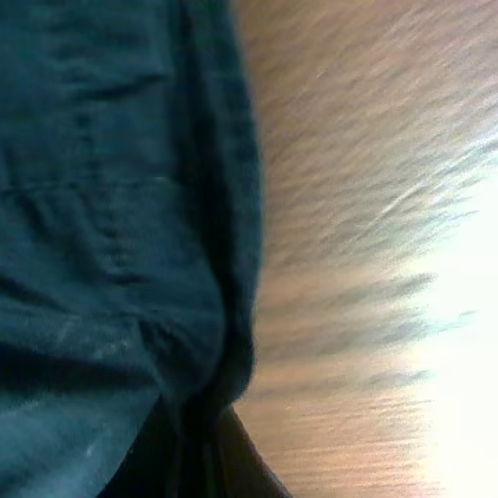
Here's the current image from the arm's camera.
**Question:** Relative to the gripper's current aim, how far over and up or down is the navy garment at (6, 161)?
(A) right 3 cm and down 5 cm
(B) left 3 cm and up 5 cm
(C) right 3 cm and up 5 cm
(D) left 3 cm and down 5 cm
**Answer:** B

